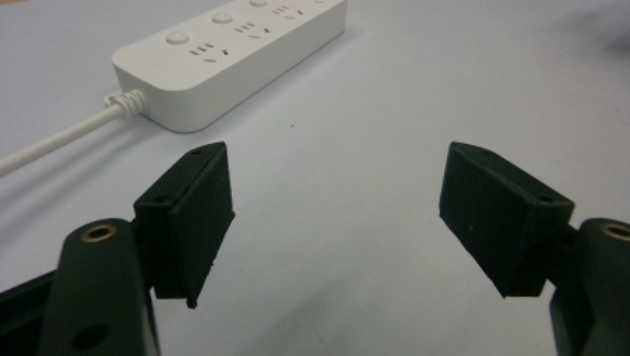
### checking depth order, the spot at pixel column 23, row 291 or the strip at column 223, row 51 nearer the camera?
The spot at pixel column 23, row 291 is closer.

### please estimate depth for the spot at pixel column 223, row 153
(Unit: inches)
It's about 4.0 in away.

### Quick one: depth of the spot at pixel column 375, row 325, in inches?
About 5.3 in.

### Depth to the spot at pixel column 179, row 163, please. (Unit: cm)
About 9.1 cm from the camera.

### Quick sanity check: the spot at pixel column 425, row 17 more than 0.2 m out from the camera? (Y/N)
Y.

